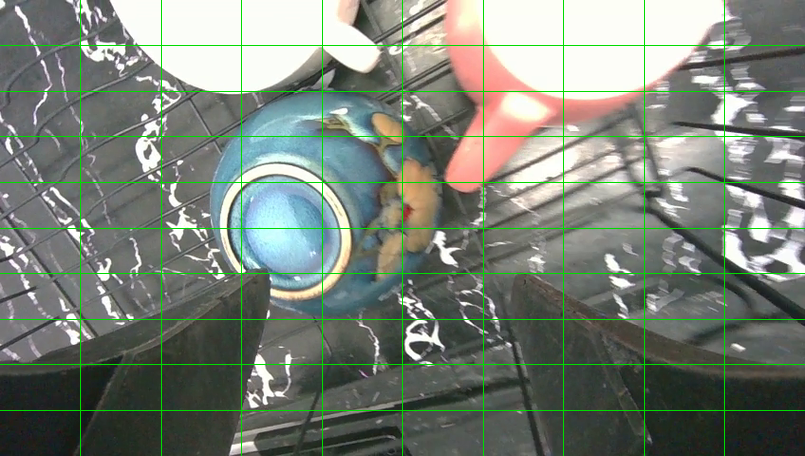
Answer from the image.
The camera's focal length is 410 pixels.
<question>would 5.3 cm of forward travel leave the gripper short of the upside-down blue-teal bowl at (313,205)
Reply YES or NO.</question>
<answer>NO</answer>
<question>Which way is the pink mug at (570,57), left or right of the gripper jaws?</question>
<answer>Should be right.</answer>
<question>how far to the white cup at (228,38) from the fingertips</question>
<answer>It's 12.3 cm.</answer>
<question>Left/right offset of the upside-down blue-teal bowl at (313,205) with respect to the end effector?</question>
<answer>3.1 cm left to line up with the upside-down blue-teal bowl at (313,205).</answer>
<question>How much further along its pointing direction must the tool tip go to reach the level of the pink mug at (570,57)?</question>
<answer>2.0 cm.</answer>
